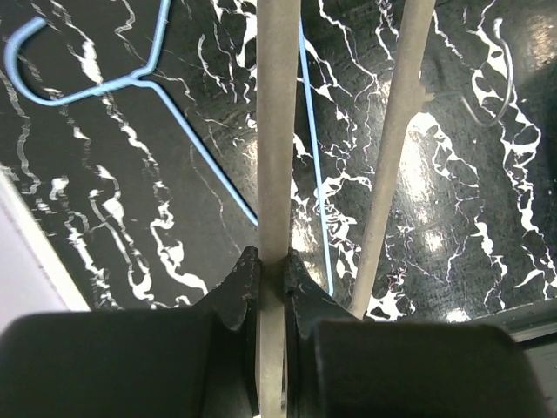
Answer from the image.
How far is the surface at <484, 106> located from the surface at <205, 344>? 26cm
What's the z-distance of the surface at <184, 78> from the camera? 24cm
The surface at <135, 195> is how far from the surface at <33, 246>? 11cm
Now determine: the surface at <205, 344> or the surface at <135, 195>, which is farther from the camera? the surface at <135, 195>
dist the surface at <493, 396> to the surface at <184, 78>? 26cm
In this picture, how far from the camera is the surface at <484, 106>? 23cm
